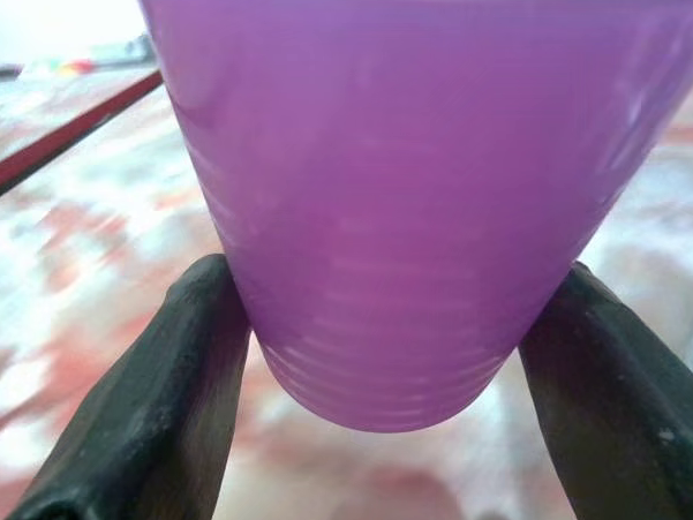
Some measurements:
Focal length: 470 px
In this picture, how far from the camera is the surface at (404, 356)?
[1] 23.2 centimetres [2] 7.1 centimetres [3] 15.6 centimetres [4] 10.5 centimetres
[2]
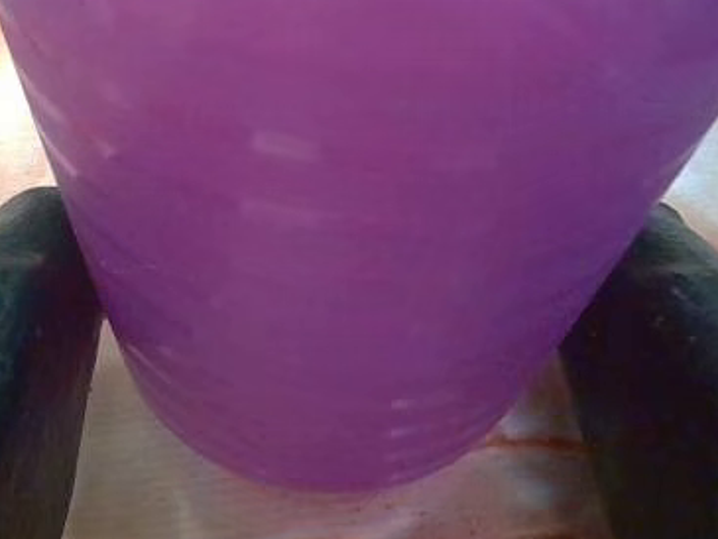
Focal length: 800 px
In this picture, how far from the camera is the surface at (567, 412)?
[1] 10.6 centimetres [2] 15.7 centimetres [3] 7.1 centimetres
[1]
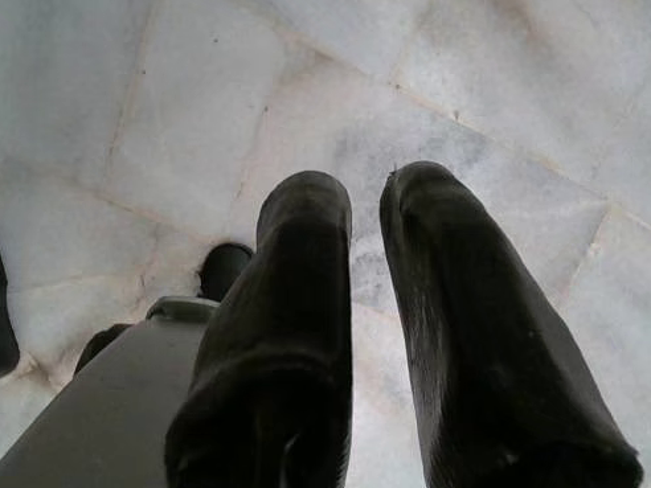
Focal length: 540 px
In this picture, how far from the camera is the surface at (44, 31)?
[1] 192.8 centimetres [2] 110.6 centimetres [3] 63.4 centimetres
[3]
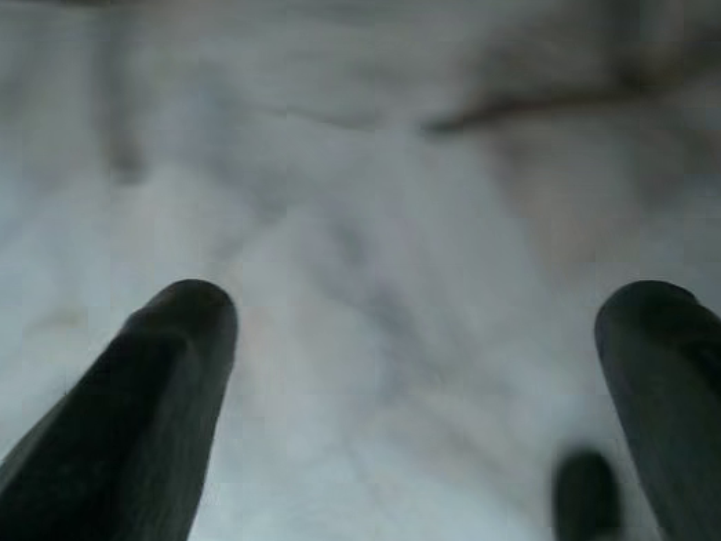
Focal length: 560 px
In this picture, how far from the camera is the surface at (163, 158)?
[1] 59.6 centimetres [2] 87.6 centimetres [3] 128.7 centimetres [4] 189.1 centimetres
[2]
